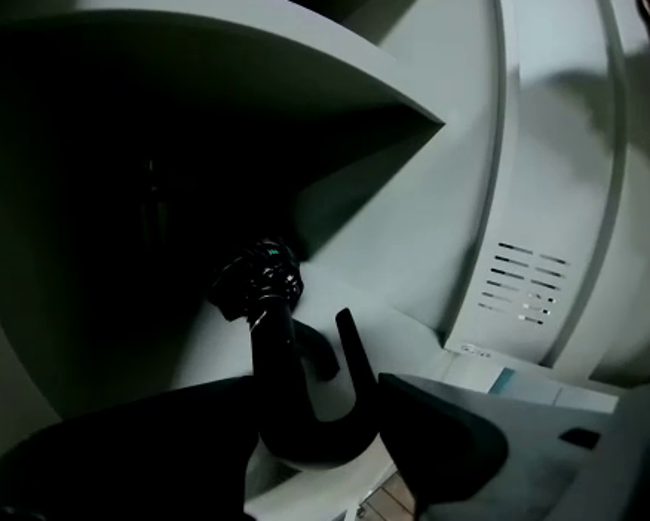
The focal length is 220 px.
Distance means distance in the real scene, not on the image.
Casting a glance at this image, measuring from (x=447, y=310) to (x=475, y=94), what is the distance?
19.3cm

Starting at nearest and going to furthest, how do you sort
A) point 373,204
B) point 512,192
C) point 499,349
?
point 512,192
point 499,349
point 373,204

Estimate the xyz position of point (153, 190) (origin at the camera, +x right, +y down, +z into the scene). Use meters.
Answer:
(-0.260, -0.109, 0.284)

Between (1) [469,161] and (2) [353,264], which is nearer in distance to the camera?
(1) [469,161]

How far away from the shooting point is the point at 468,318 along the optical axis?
176mm

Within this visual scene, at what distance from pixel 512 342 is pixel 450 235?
0.375 feet

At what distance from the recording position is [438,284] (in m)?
0.20

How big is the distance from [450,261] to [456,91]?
5.97 inches

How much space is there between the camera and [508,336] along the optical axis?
0.16 metres

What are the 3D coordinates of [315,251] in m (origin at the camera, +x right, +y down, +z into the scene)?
(-0.015, -0.014, 0.344)

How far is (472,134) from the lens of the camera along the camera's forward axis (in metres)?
0.15

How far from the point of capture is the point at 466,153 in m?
0.16

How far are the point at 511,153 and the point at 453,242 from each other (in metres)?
0.09

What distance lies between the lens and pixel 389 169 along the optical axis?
0.733 feet

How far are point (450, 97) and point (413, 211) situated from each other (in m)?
0.11

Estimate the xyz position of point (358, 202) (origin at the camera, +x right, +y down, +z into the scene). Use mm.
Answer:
(40, -70, 265)

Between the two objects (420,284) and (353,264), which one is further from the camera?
(353,264)

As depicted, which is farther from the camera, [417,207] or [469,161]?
[417,207]

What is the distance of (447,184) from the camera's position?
7.13 inches

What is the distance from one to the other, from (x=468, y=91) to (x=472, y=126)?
0.105ft

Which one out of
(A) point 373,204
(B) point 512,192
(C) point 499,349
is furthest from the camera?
(A) point 373,204

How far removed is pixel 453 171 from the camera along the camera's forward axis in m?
0.17

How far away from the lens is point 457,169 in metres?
0.17
